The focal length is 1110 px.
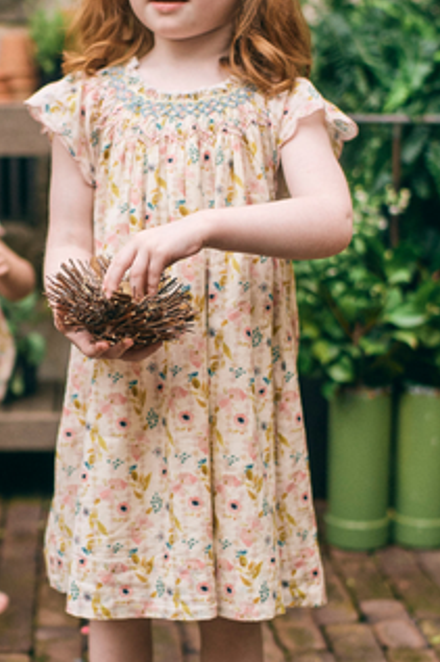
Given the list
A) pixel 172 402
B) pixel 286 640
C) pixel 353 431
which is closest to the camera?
pixel 172 402

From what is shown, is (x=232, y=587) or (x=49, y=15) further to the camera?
(x=49, y=15)

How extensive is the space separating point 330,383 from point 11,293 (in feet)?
3.32

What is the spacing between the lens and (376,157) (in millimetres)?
3413

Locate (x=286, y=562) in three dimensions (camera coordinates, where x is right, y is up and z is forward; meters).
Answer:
(0.12, -0.41, 1.97)

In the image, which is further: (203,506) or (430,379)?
(430,379)

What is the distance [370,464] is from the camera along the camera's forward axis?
3.38m

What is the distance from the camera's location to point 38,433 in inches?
144

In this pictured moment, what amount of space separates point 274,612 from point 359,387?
1.58 meters

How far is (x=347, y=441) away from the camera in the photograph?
3.39m

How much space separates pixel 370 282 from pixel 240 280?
1513 mm

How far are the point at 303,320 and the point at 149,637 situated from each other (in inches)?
57.7

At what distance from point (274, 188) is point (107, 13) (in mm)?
443

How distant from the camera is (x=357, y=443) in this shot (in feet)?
11.1

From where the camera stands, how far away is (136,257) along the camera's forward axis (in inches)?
63.0

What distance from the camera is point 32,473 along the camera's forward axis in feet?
13.0

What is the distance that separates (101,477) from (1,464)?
221 cm

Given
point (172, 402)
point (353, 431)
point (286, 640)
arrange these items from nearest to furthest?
point (172, 402) → point (286, 640) → point (353, 431)

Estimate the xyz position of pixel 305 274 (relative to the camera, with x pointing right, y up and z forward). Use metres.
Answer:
(0.25, 0.17, 3.30)

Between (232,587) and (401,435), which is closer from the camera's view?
(232,587)

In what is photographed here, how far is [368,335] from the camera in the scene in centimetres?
335

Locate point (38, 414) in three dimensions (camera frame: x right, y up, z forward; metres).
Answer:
(-0.60, -0.28, 3.67)

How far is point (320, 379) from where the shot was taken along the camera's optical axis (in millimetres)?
3541
